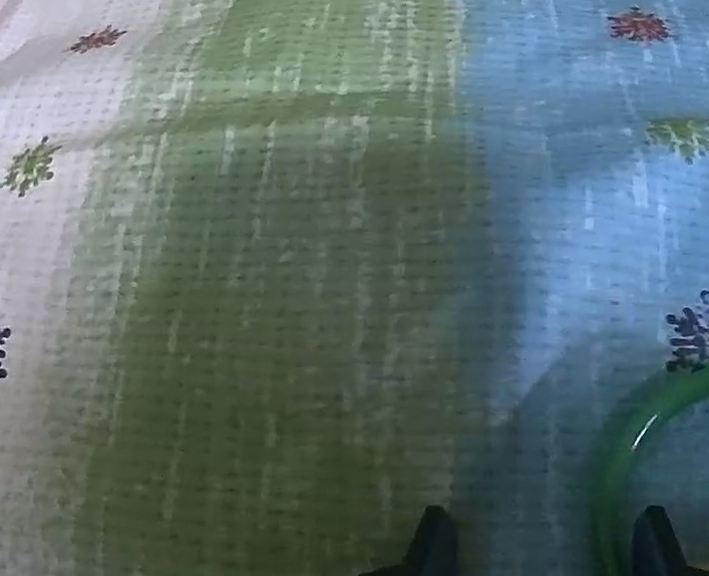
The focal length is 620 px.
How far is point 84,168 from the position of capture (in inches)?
6.55

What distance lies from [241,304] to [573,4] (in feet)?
0.47

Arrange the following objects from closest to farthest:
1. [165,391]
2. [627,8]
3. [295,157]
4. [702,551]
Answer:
[702,551] → [165,391] → [295,157] → [627,8]

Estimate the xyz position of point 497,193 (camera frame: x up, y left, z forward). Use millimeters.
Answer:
(23, -34, 145)

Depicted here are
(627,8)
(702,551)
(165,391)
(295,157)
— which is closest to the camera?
(702,551)

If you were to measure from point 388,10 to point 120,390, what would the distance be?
135 mm

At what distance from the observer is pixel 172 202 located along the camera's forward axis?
0.16 m

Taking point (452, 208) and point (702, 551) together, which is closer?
point (702, 551)

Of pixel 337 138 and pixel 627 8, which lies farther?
pixel 627 8

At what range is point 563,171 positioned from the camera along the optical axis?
146mm

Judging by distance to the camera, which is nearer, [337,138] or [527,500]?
[527,500]

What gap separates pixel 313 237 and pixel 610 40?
112mm

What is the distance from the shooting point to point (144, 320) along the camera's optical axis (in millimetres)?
140

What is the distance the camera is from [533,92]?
0.531 ft

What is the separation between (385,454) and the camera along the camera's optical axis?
12.0 centimetres

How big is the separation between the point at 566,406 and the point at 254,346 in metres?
0.07

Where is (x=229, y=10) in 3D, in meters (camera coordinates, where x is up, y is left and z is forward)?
(0.093, 0.048, 0.193)

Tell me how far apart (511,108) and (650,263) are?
58 mm

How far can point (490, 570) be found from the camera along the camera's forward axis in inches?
4.21

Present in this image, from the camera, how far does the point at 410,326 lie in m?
0.13

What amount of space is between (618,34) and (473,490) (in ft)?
0.48

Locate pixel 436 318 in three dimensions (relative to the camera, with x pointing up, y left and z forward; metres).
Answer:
(-0.007, -0.018, 0.132)

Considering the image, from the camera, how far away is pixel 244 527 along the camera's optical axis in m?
0.12
